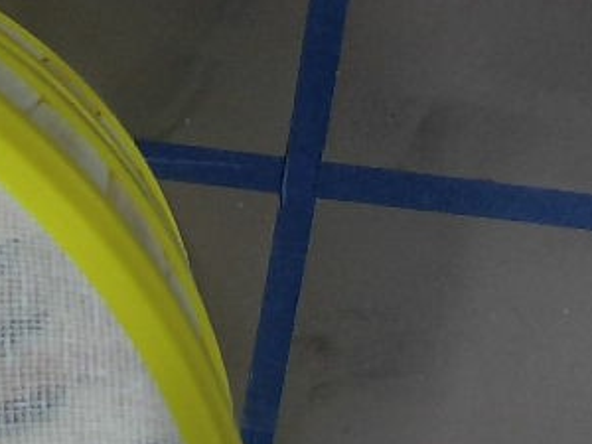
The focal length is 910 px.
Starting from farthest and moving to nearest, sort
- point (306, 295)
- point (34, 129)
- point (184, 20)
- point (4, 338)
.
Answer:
1. point (306, 295)
2. point (184, 20)
3. point (4, 338)
4. point (34, 129)

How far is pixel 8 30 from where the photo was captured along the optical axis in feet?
0.704

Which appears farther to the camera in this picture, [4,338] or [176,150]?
[176,150]

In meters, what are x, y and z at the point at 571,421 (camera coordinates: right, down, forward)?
(0.080, 0.059, 0.279)

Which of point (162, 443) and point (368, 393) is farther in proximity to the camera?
point (368, 393)

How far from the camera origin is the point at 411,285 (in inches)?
10.29

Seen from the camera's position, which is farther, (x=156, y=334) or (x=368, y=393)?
(x=368, y=393)

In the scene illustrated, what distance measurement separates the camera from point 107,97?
235 mm

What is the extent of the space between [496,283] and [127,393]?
0.140 m

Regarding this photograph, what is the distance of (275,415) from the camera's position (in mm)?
264

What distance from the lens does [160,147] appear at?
24.1 cm

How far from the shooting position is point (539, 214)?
26.2 cm

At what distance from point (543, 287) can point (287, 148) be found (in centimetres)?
8.4

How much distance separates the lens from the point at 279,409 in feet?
0.865

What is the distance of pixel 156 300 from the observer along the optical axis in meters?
0.124

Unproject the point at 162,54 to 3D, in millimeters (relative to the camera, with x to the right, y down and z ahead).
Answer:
(-35, -44, 235)

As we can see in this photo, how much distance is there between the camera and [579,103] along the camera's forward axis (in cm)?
25.7

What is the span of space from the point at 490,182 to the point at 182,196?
8.4 centimetres

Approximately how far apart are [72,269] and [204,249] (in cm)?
10.2

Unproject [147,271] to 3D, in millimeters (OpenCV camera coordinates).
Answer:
(-21, 7, 125)

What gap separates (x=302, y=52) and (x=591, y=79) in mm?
78

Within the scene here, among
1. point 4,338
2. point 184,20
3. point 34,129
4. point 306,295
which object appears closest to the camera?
point 34,129
